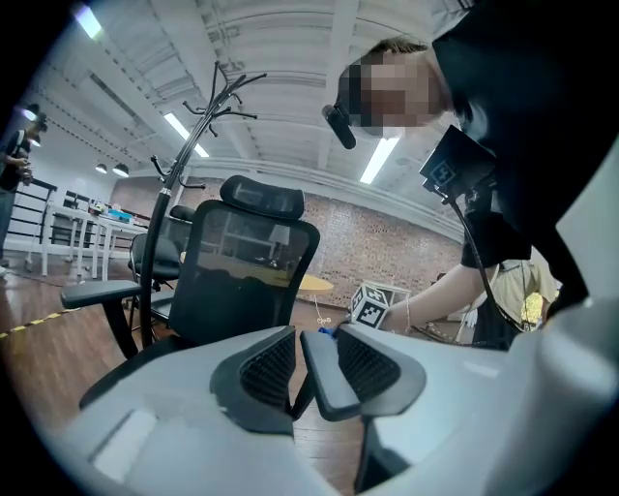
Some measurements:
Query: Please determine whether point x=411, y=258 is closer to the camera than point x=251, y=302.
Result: nope
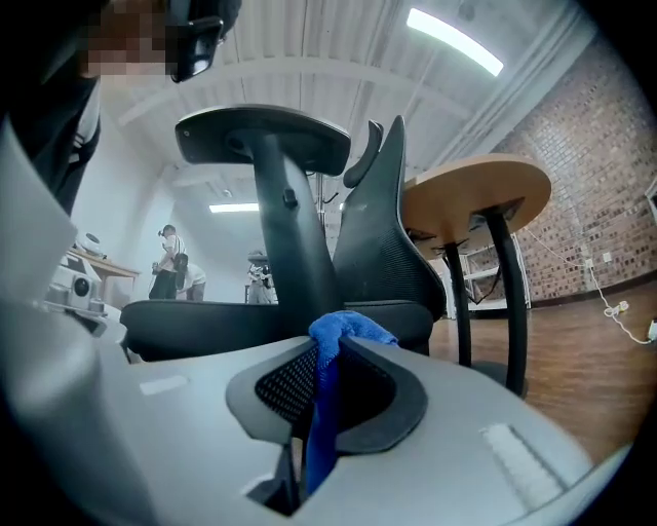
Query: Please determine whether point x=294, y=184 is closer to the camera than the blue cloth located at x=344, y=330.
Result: nope
